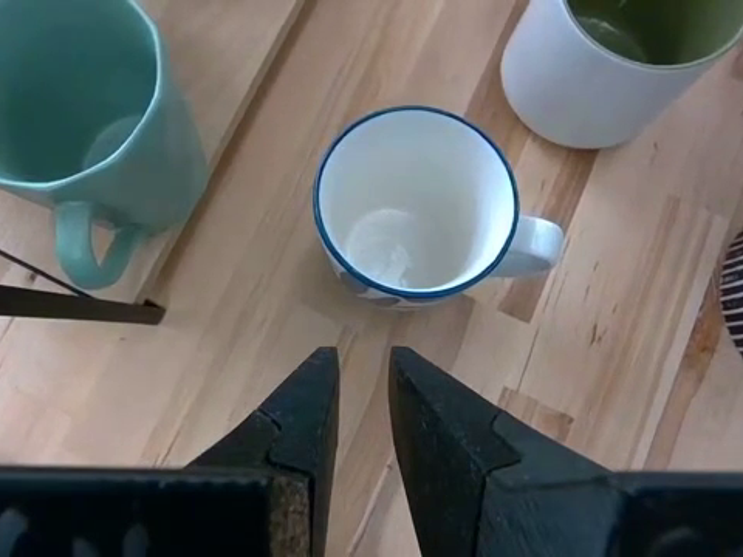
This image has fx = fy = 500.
Cropping slivers off the image's upper edge, which object is lost sooner, the white mug at pixel (x=423, y=226) or the teal mug at pixel (x=65, y=126)? -> the teal mug
To shift a digital zoom from framing the white mug at pixel (x=423, y=226) to framing the teal mug at pixel (x=65, y=126), which horizontal direction must the view pan in the image, right or left? -> left
If the camera image were flipped horizontally, on which side of the white mug at pixel (x=423, y=226) would the teal mug at pixel (x=65, y=126) appear, left or right? -> right
Looking from the bottom of the picture upward, is the white mug at pixel (x=423, y=226) seen later than the teal mug at pixel (x=65, y=126)? -> no
